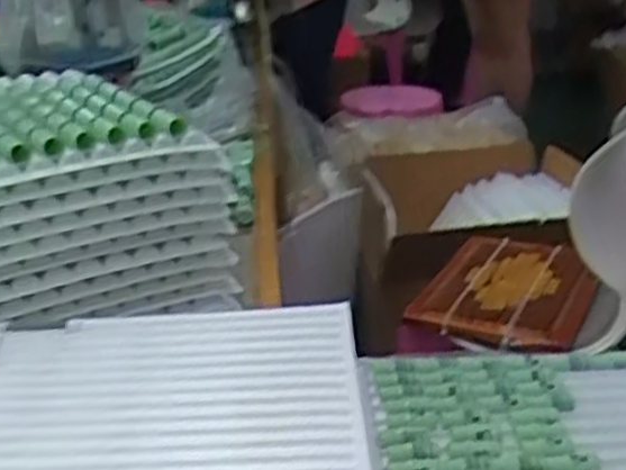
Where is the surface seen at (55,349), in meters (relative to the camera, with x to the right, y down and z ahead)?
(-0.204, 0.091, 0.679)

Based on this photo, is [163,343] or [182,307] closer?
[163,343]

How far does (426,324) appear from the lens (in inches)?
53.11

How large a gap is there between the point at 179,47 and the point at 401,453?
97.0 centimetres

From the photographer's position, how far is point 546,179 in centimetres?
211.6

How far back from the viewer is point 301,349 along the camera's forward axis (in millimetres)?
658

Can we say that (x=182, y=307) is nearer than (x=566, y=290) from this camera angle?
Yes

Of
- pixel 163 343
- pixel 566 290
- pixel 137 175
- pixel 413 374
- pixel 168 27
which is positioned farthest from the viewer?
pixel 168 27

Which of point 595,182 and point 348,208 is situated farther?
point 348,208

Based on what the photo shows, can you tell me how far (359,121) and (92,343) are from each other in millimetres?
1776

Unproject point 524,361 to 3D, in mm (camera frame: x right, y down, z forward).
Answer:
(277, 166, 1145)

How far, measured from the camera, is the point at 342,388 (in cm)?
61.4

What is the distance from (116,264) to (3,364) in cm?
18.0

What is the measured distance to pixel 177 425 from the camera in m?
0.577

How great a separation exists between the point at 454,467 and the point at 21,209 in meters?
0.527

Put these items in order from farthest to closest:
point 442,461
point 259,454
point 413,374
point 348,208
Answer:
point 348,208 → point 413,374 → point 442,461 → point 259,454

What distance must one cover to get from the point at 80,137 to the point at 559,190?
1.530m

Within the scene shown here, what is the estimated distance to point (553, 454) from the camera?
0.953m

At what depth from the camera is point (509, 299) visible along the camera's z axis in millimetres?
1369

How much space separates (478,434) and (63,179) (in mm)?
552

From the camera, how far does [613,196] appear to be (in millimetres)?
1216

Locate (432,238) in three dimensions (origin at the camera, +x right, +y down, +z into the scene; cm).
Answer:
(24.8, 0.8, 180.9)

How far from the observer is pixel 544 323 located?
130.4 cm
